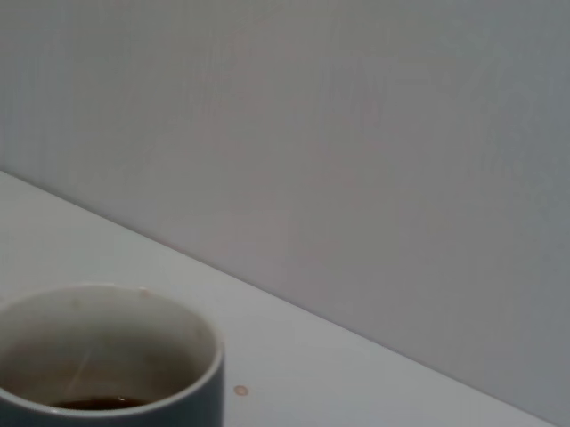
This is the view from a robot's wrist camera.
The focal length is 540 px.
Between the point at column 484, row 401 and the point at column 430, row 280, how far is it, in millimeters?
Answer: Approximately 83 mm
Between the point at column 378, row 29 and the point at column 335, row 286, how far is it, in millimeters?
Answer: Approximately 184 mm
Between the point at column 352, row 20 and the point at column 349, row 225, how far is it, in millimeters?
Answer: Approximately 140 mm
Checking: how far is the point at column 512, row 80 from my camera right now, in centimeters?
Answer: Approximately 31.0 cm
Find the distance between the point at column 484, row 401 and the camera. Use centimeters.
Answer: Approximately 35.0 cm
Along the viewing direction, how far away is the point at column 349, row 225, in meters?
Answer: Approximately 0.387 m
